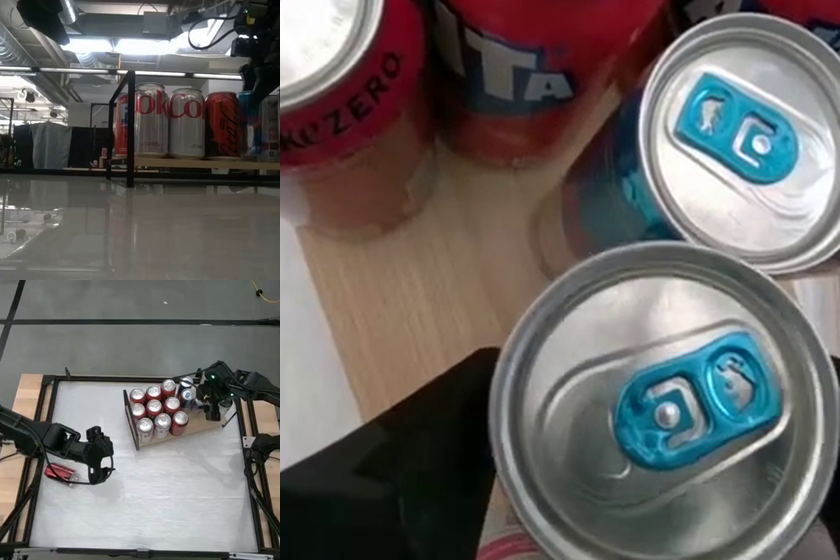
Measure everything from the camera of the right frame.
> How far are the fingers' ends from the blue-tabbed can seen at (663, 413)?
I'd put it at 2.8 cm.
